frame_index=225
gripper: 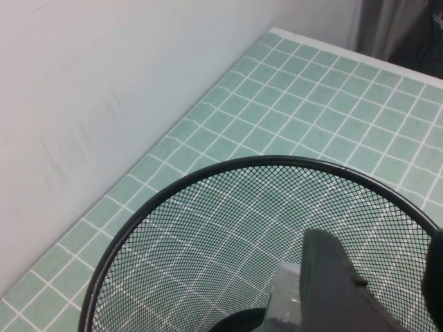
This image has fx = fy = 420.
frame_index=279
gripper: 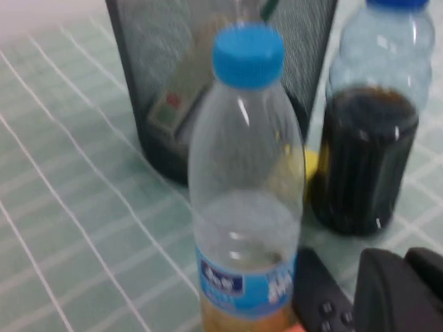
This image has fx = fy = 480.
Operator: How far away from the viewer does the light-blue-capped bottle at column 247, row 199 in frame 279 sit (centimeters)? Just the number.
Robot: 24.4
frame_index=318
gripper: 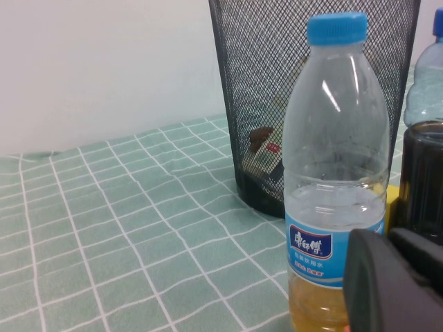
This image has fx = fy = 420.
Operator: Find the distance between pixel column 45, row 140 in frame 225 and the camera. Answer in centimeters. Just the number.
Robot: 48.4
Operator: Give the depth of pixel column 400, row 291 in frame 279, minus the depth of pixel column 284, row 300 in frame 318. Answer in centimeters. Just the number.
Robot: -25.9
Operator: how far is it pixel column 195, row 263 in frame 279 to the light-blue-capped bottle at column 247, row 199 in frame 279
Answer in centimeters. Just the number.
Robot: 17.6
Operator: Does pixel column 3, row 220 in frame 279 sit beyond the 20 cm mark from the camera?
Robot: Yes.
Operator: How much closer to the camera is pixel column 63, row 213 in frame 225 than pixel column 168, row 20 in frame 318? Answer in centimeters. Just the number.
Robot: 14.1
